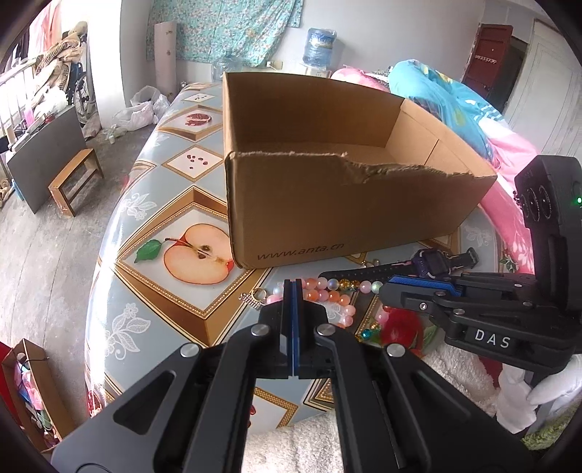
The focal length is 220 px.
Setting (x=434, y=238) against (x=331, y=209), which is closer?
(x=331, y=209)

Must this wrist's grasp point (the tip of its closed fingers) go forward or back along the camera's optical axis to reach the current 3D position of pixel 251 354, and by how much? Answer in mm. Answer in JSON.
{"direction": "back", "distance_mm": 63}

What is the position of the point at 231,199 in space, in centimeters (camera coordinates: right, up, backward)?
(-3.4, 1.8, -12.1)

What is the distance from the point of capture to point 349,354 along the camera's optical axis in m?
0.064

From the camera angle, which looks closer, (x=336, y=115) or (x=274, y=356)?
(x=274, y=356)

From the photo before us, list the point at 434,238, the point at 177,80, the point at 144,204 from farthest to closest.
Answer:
1. the point at 177,80
2. the point at 434,238
3. the point at 144,204

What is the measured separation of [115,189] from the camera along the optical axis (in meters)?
0.820

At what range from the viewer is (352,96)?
0.293 m

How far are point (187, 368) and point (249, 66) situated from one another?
7.329 ft

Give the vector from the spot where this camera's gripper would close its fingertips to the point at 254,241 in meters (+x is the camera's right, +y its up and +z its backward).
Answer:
(-0.027, 0.028, -0.026)

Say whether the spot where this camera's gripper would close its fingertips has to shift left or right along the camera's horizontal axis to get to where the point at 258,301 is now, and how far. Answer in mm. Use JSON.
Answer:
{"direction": "left", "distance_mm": 27}

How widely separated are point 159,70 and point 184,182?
189.7cm

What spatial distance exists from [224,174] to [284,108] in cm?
13.2

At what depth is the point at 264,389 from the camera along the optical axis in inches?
5.07

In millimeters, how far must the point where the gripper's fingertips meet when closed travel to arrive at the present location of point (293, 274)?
63

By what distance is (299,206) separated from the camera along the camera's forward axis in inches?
5.41

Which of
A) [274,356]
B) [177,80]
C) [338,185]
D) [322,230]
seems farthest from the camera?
[177,80]

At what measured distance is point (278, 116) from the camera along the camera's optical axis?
0.295 m

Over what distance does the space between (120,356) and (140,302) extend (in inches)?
2.03

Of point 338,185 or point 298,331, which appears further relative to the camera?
point 338,185

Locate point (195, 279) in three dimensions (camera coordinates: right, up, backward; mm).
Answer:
(-82, -40, -173)

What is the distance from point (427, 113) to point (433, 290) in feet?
0.955

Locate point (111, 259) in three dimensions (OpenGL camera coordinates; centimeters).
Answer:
(-17.5, -2.7, -16.2)

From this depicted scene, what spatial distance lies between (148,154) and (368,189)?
30.6 centimetres

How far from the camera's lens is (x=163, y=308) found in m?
0.149

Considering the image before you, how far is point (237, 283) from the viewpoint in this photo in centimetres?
17.9

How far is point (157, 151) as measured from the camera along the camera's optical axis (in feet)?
0.897
